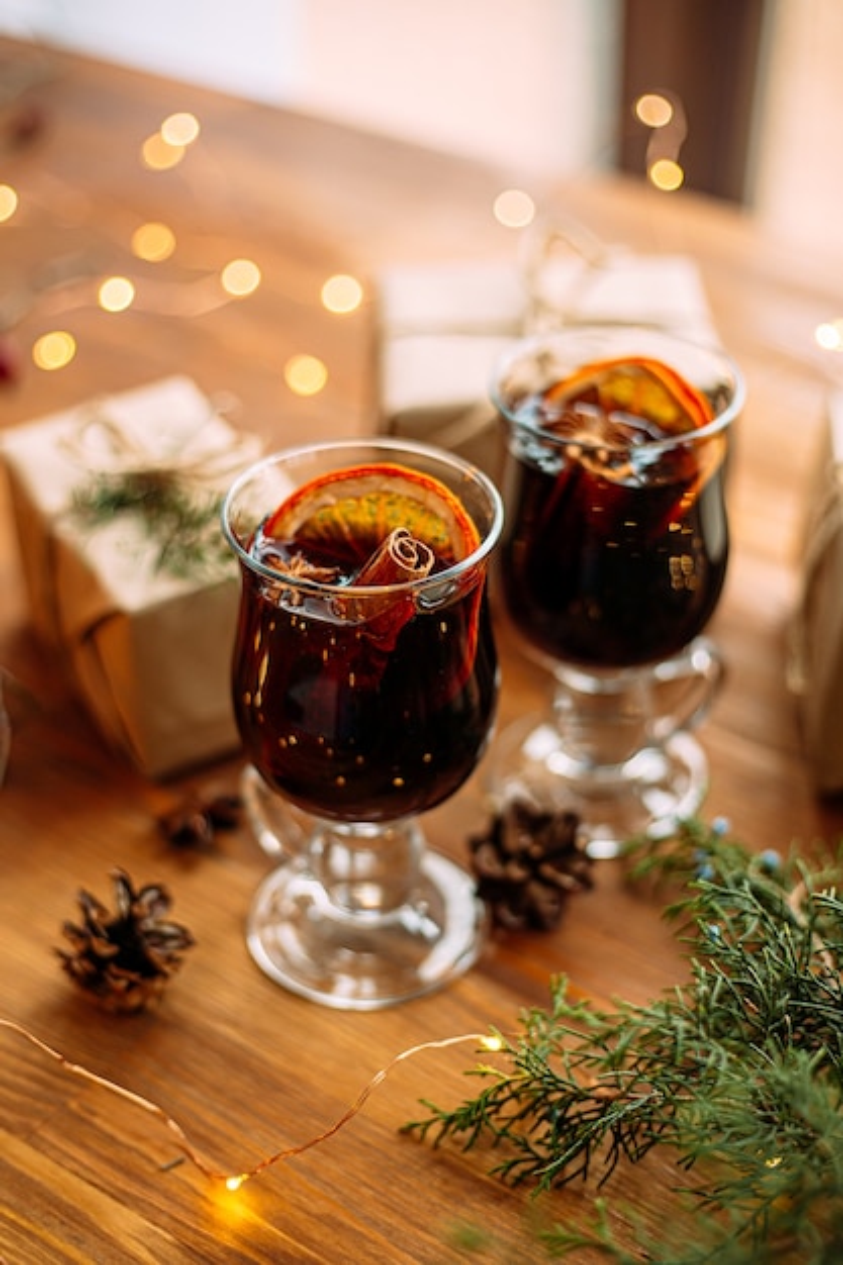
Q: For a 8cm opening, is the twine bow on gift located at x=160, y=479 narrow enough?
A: Yes
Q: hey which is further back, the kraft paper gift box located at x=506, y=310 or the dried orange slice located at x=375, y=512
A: The kraft paper gift box
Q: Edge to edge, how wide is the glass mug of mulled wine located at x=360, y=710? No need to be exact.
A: 7cm
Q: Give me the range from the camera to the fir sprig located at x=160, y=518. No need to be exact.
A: 82cm
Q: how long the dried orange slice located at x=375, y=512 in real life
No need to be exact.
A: 5cm
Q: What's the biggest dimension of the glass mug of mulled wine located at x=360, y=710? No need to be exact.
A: 16cm
